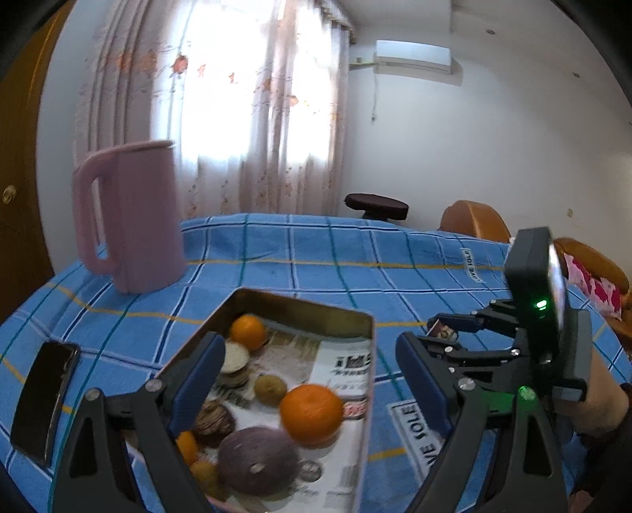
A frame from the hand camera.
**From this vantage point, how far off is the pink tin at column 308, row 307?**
245 millimetres

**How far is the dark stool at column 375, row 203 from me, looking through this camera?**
2027 millimetres

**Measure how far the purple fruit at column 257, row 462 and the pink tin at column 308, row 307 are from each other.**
165 millimetres

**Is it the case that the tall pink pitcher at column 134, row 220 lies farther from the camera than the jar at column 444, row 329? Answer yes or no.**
yes

